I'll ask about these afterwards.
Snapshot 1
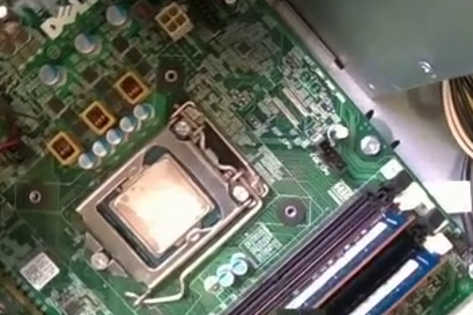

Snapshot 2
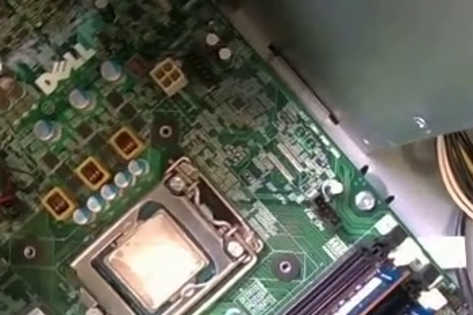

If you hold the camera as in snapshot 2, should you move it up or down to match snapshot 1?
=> down
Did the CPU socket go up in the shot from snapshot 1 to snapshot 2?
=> no
